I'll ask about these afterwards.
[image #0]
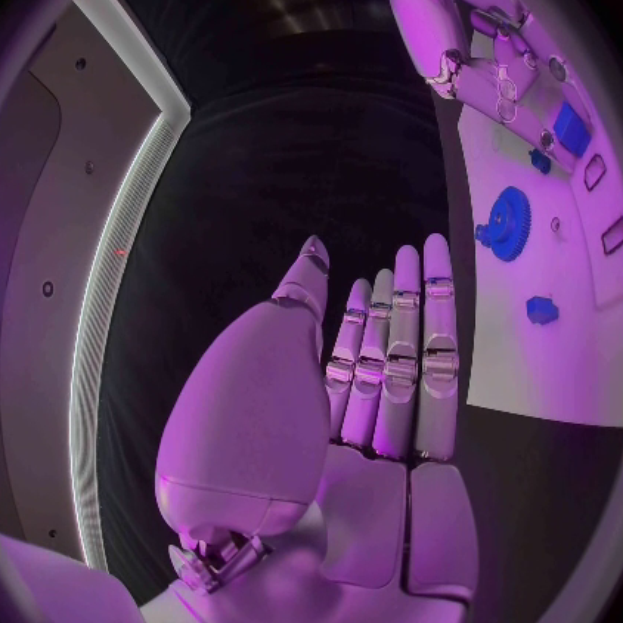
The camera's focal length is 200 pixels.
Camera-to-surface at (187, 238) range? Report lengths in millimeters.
It's about 710 mm away.
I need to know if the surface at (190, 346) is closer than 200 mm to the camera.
No
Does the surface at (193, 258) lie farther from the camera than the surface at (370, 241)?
Yes
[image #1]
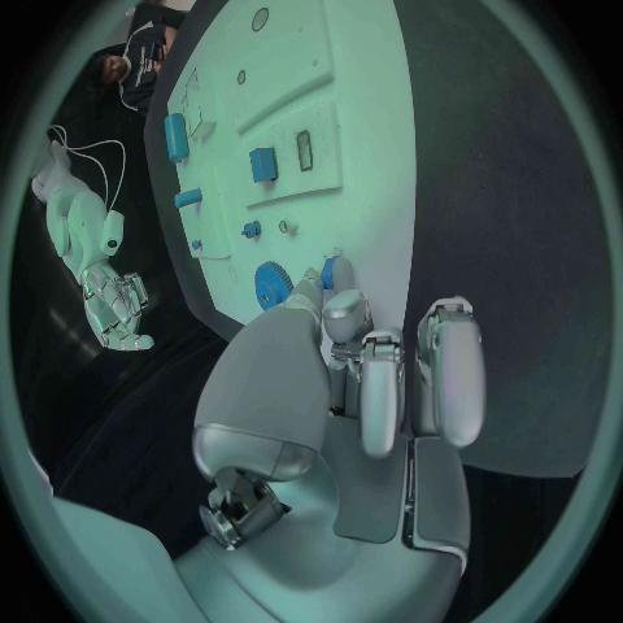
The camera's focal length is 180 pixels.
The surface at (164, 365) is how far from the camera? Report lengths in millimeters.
657 mm.
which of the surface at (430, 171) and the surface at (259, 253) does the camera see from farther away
The surface at (259, 253) is further away.
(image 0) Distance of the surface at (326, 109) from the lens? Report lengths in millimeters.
Around 682 mm.
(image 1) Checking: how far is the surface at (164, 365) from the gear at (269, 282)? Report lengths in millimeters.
Around 863 mm.
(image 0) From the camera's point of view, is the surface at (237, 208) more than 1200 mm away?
No
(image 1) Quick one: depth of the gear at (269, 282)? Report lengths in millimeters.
It's about 189 mm away.
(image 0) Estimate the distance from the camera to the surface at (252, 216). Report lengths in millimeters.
Its depth is about 644 mm.
